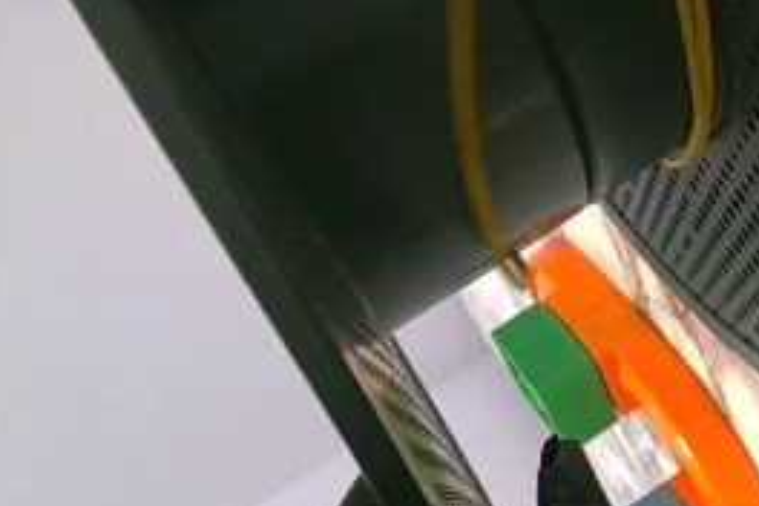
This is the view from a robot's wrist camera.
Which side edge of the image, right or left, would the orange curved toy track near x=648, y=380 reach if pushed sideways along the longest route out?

left

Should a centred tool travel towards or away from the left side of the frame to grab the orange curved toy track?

away from

